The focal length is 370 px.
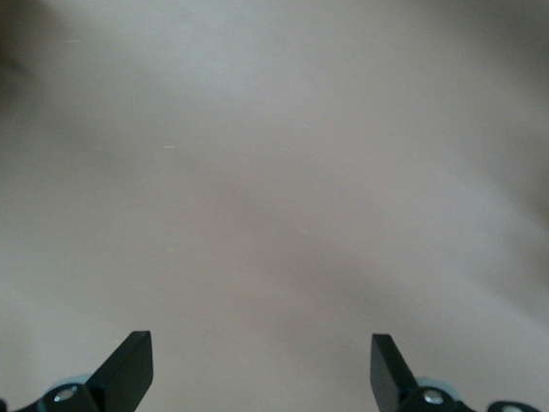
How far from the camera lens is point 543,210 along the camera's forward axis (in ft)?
1.61

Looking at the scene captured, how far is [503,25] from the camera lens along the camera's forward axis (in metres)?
0.46

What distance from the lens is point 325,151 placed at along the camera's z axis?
1.654ft

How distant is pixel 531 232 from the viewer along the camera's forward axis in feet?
1.63

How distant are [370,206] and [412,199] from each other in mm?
58

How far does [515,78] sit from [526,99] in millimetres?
31

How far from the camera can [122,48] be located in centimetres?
50.6

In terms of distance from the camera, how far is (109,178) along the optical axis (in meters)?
0.53

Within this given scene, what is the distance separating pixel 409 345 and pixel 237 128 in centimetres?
39.6

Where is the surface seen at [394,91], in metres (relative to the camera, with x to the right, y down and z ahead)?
(0.158, -0.152, 0.486)

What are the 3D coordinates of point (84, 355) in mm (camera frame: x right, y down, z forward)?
(-290, 228, 577)

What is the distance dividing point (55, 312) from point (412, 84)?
60.9 cm

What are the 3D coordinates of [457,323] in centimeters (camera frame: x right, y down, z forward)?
(26.4, 17.0, 52.4)

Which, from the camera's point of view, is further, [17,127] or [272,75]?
[17,127]

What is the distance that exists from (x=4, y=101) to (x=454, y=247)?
2.160 ft

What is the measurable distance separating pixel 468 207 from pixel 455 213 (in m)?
0.02

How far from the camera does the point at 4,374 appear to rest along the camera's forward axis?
59.3 cm

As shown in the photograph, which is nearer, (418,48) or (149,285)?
(418,48)

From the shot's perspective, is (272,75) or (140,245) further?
(140,245)

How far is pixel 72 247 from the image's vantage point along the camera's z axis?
553 mm

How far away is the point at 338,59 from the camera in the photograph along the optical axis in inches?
19.13
